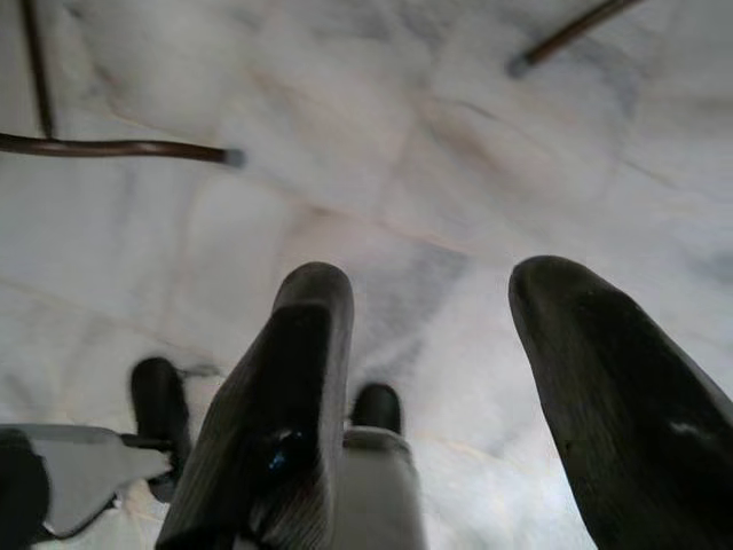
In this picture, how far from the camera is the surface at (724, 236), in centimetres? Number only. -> 61.5
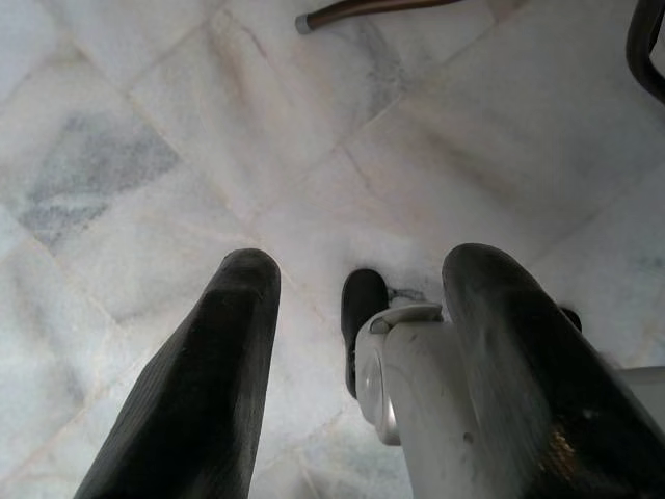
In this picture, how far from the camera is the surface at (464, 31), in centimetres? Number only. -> 63.6
